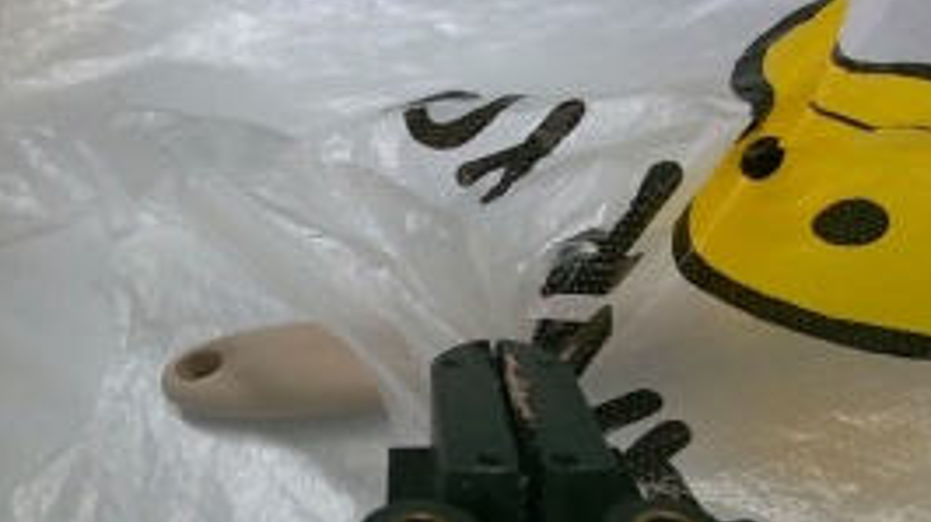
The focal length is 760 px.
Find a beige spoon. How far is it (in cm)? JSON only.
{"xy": [278, 373], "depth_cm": 17.0}
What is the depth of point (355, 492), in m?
0.17
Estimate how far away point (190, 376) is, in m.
0.18
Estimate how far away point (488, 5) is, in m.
0.27
